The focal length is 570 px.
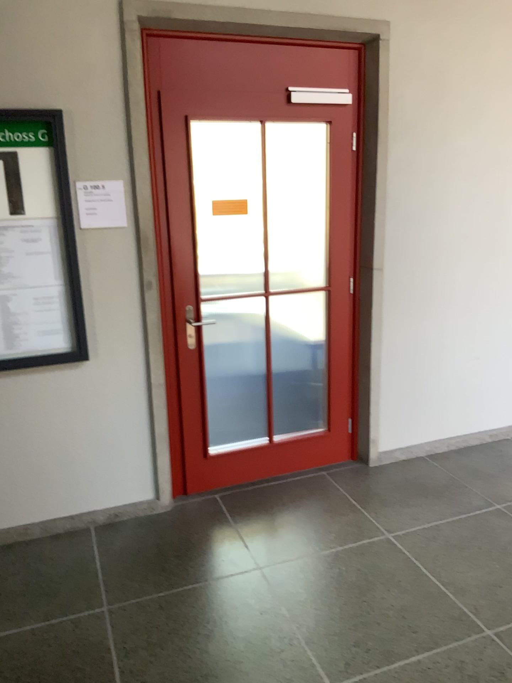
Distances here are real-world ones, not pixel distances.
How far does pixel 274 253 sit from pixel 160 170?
0.73 m

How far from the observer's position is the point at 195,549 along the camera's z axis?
269cm

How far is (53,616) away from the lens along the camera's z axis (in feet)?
7.50

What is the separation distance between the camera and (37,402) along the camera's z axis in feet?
9.02

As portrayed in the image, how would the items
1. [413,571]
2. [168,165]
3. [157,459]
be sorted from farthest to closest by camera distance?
[157,459] → [168,165] → [413,571]

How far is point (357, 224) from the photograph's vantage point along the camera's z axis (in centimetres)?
322

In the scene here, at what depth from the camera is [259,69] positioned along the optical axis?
285 cm

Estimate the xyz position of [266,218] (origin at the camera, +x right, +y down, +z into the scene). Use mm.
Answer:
(61, -600, 2977)

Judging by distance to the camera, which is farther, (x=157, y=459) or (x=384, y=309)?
(x=384, y=309)

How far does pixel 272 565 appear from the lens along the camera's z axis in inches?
101

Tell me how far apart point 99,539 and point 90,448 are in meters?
0.44

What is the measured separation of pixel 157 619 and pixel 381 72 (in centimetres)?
280

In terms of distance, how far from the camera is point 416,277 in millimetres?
3361

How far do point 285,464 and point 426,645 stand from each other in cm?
142

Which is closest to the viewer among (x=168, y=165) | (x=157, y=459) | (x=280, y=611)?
(x=280, y=611)

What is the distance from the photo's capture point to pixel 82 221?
8.64ft

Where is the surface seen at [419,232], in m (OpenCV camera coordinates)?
(0.95, -0.59, 3.30)

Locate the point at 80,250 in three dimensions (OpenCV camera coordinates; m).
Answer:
(-0.81, -0.39, 2.66)

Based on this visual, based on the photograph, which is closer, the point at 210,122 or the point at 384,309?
the point at 210,122

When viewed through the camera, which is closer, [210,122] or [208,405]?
[210,122]

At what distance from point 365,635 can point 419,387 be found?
5.61 ft

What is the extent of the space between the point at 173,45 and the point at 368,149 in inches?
44.7

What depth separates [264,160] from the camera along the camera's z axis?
2.91 metres
